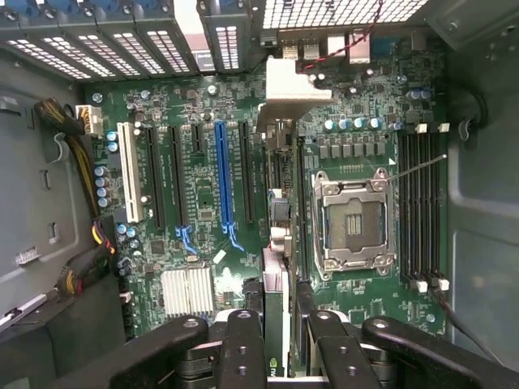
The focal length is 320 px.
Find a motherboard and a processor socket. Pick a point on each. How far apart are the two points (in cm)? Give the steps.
Motherboard: pixel (203, 186), depth ≈ 28.8 cm
Processor socket: pixel (354, 219), depth ≈ 29.4 cm
Gap across the image ≈ 14.2 cm
Depth gap = 29.4 - 28.8 = 0.6 cm
Distance = √(gap across the image² + depth gap²) = √(14.2² + 0.6²) = 14.2 cm
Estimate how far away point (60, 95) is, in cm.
25.1
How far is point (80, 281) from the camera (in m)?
0.226
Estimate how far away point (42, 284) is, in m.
0.214
